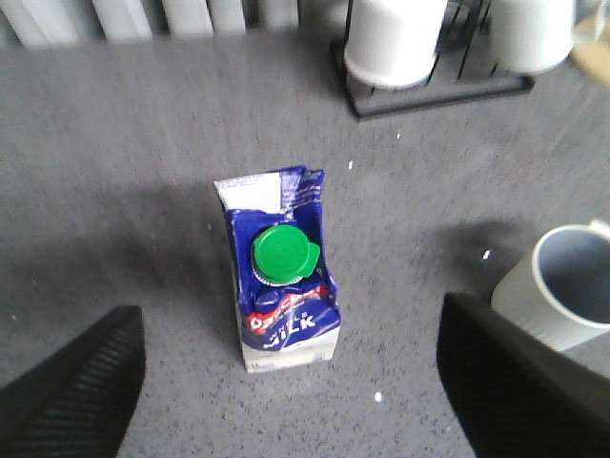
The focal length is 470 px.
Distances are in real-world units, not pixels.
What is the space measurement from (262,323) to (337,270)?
20.6 centimetres

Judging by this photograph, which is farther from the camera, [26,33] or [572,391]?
[26,33]

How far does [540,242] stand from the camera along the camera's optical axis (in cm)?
37.4

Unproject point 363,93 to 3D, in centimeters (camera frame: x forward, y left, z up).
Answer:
(58.0, -7.2, 14.1)

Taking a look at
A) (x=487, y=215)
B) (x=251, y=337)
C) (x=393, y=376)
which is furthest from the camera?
(x=487, y=215)

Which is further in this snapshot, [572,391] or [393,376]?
[393,376]

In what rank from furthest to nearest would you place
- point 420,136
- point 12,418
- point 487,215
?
point 420,136
point 487,215
point 12,418

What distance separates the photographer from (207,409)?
1.295ft

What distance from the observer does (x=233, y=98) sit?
577mm

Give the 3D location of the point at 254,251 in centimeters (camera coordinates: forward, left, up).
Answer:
(25.8, 2.8, -2.4)

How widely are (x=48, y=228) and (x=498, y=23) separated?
51.1 cm

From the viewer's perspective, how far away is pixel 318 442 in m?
0.387

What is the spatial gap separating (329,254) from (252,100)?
8.86 inches

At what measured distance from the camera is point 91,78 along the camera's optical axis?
585mm

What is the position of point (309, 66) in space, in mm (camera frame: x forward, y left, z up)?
(612, -5, 185)

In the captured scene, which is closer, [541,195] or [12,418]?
[12,418]

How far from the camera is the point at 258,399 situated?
40.1 centimetres

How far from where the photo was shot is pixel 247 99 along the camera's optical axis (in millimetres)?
577

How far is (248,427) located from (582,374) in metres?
0.364

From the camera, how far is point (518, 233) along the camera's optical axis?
48.5cm

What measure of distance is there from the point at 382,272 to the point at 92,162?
337 millimetres

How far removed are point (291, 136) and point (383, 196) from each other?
0.130 m

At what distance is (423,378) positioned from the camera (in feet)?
1.356
